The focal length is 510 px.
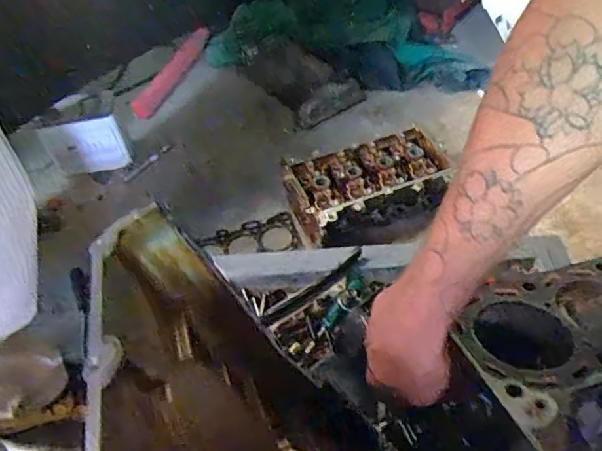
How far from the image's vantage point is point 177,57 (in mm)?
1500

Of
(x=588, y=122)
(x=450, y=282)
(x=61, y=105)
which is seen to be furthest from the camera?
(x=61, y=105)

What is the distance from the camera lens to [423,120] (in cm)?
137.6

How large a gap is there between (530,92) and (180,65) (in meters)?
1.401

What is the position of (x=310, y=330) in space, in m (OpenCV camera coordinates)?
(0.016, 0.165, 0.807)

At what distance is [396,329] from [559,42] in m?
0.207

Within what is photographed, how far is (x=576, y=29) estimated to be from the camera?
22.9cm

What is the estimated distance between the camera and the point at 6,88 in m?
1.061

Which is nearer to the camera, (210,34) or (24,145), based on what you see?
(24,145)

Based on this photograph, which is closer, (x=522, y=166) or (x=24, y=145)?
(x=522, y=166)

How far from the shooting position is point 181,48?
1494mm

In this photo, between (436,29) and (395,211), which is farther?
(436,29)

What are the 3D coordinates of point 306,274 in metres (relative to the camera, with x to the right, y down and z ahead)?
(0.010, 0.082, 0.856)

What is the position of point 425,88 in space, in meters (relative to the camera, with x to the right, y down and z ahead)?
(0.359, -0.396, 1.455)

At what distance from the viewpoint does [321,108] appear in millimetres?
1424

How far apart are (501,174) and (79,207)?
109.5 centimetres

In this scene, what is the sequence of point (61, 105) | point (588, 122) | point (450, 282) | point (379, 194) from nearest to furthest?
point (588, 122), point (450, 282), point (379, 194), point (61, 105)

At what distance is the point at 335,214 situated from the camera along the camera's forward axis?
3.274ft

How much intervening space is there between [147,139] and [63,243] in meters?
0.423

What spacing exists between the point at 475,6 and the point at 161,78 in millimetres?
959

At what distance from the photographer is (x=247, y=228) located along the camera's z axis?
1144mm

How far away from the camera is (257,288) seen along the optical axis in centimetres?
84.9

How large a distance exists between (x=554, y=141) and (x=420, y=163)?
2.794 feet
